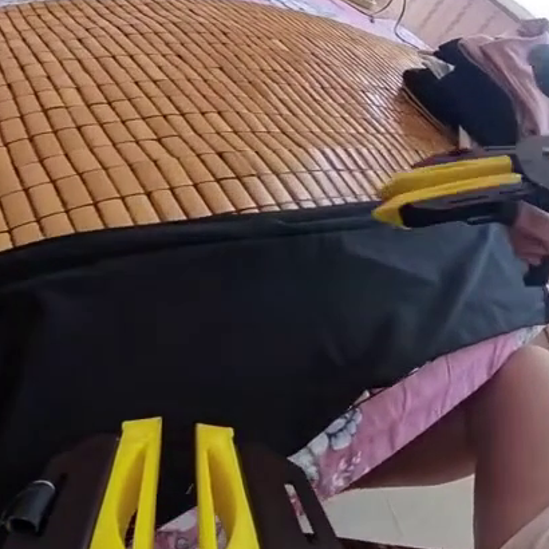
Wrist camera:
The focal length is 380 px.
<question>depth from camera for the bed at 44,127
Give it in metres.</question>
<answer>0.331 m</answer>
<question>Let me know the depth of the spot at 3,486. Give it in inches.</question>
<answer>5.7 in</answer>
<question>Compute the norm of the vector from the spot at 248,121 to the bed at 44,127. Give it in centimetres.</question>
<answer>22.7 cm</answer>
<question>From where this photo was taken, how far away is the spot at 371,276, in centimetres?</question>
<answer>36.4 cm</answer>
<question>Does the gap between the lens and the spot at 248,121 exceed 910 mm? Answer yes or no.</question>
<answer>No</answer>
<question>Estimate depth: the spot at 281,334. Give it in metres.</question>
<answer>0.278 m</answer>
